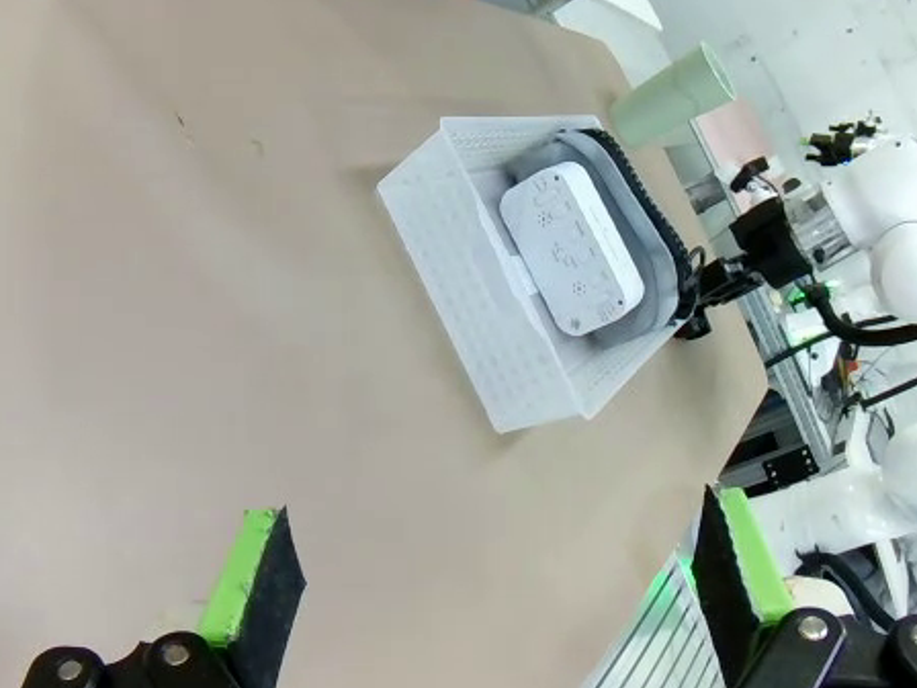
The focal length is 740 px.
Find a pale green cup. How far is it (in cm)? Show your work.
Position in the image: (676, 97)
Edge pixels: (652, 75), (686, 126)
Size in pixels = sqrt((686 - 652)**2 + (126 - 75)**2) = 61 px
True size ~ 8.2 cm
Distance from the camera = focal length * true size / size in pixels = 740 * 8.2 / 61 = 99.5 cm
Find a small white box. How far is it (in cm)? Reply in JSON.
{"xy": [574, 250], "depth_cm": 59.2}
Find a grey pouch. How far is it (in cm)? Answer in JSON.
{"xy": [643, 308], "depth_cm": 62.3}
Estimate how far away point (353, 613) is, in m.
0.35
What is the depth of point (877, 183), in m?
0.66
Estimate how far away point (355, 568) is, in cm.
36.6
